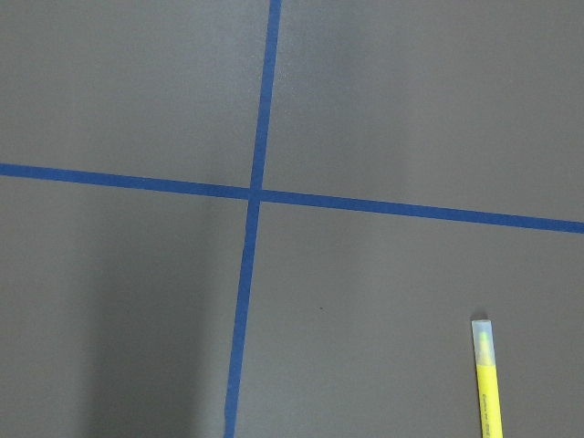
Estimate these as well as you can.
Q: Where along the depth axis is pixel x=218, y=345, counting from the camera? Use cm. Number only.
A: 35
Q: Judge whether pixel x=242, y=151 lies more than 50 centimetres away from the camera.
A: No
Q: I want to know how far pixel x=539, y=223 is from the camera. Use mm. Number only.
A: 376
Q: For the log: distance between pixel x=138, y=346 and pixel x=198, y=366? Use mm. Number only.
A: 51
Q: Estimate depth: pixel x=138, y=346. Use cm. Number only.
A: 34
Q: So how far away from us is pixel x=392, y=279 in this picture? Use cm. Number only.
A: 36
